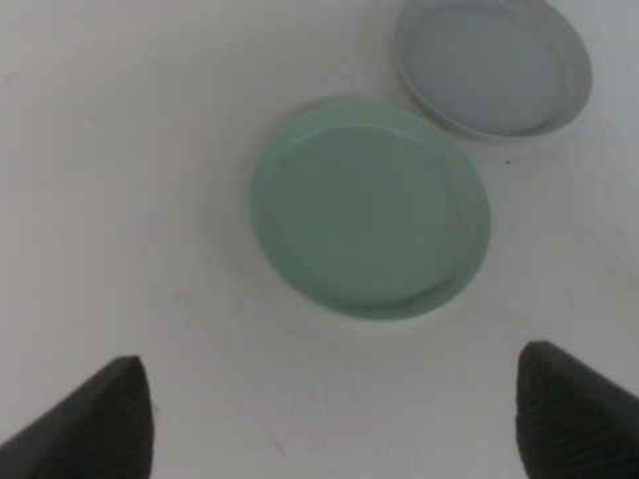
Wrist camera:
1. Looking at this photo, what's the depth of the pale mint green bowl seen at <369, 208>? In inches, please. Return JSON.
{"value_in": 18.3}
2. Does the camera see the point at <185, 325> at a greater distance than the light grey-blue bowl seen at <491, 64>? Return JSON.
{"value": false}
3. Estimate depth: the point at <262, 152>. In inches, please. Return JSON.
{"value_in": 18.4}
4. Please report the distance between the lens and the point at <634, 101>. In inches, please. Return JSON.
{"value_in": 22.9}
5. How far off is the point at <412, 250> from whoever took this picture? In inches, please. Return JSON.
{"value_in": 17.8}
6. which one is more distant the point at <39, 69> or the point at <442, 441>
Return JSON.
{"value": "point at <39, 69>"}
